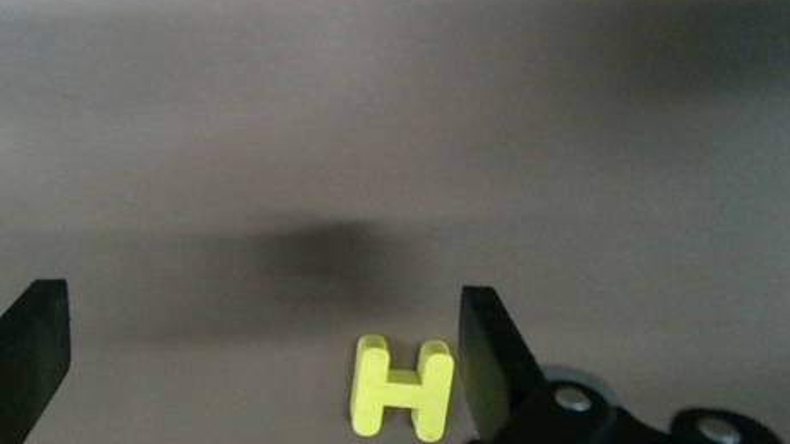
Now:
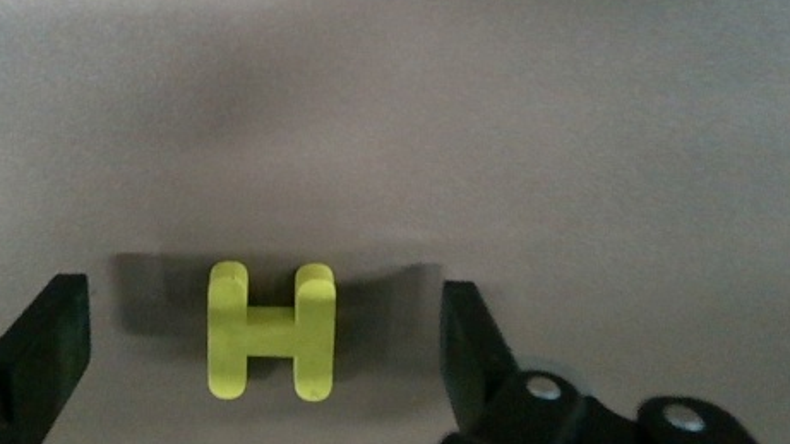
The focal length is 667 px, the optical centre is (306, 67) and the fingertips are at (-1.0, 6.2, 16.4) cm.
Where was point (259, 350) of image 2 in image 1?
[392, 401]
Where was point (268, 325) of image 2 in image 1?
[402, 383]
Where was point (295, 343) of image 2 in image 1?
[421, 398]
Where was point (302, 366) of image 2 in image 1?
[424, 415]
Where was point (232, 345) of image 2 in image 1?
[372, 396]
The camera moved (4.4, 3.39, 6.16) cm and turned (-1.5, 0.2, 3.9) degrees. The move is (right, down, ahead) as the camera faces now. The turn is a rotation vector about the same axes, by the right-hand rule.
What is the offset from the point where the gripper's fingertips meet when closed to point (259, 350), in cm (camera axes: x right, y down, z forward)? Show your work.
In image 1: (392, 401)
Lens distortion: small
Without the rotation = (392, 401) rotated by (1.5, -0.2, -3.9) degrees = (410, 373)
Parallax in x = 410 − 259 = 151 px
Pixels from centre = 410 − 306 = 104 px
Depth = (focal length × move right − pixels from centre × move ahead) ÷ parallax = (667 × 4.4 − 104 × 6.16) ÷ 151 = (2934.8 − 640.64) ÷ 151 = 2294.16 ÷ 151 = 15.2 cm
Right of the camera = (x − centre x) × depth ÷ focal length = (259 − 306) × 15.2 ÷ 667 = -1.1 cm
Down from the camera = (y − centre y) × depth ÷ focal length = (350 − 67) × 15.2 ÷ 667 = 6.4 cm
Offset = (right, down, depth) − fingertips = (-1.1, 6.4, 15.2) − (-1.0, 6.2, 16.4) = (-0.1, 0.2, -1.2) cm
Would the fingertips close on that exact spot? yes
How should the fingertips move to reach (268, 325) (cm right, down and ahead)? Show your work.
In image 1: (402, 383)
Lens distortion: small
Without the rotation = (402, 383) rotated by (1.5, -0.2, -3.9) degrees = (419, 355)
Parallax in x = 419 − 268 = 151 px
Pixels from centre = 419 − 306 = 113 px
Depth = (focal length × move right − pixels from centre × move ahead) ÷ parallax = (667 × 4.4 − 113 × 6.16) ÷ 151 = (2934.8 − 696.08) ÷ 151 = 2238.72 ÷ 151 = 14.8 cm
Right of the camera = (x − centre x) × depth ÷ focal length = (268 − 306) × 14.8 ÷ 667 = -0.8 cm
Down from the camera = (y − centre y) × depth ÷ focal length = (325 − 67) × 14.8 ÷ 667 = 5.7 cm
Offset = (right, down, depth) − fingertips = (-0.8, 5.7, 14.8) − (-1.0, 6.2, 16.4) = (0.2, -0.5, -1.6) cm
Would the fingertips close on that exact spot? yes
